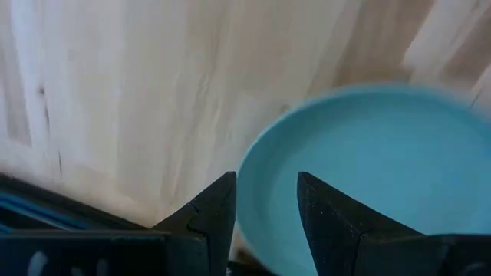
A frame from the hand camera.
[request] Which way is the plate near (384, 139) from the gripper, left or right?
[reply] Right
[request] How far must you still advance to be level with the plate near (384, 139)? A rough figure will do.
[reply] ~6 cm
